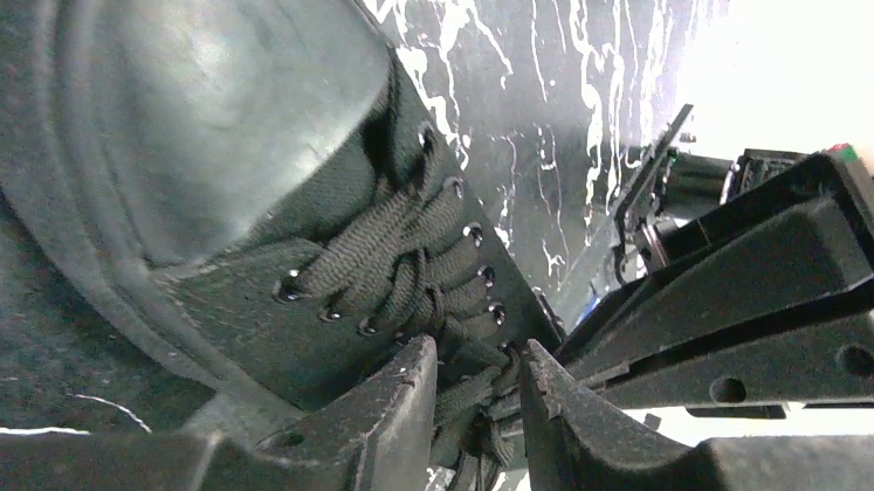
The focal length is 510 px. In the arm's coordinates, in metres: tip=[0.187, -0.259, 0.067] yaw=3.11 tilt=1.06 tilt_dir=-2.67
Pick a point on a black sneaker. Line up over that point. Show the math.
Black sneaker: pixel (235, 186)
Where the gripper would land: (466, 342)
Offset right in the picture ~ -0.055 m
Offset up in the picture ~ 0.057 m
Picture right, in the arm's axes = (cos(yaw), sin(yaw)) = (cos(3.11), sin(3.11)) = (-1.000, 0.032)
Picture up, in the arm's axes = (-sin(yaw), cos(yaw)) = (-0.032, -1.000)
Move = offset right * picture right + offset up * picture up = -0.055 * (-1.000, 0.032) + 0.057 * (-0.032, -1.000) = (0.053, -0.059) m
Goal = tip + move = (0.187, -0.259) + (0.053, -0.059) = (0.240, -0.318) m
Length of the move = sqrt(0.053**2 + (-0.059)**2) = 0.079 m
Lined up before moving (within 0.02 m)? 0.079 >= 0.02, so no
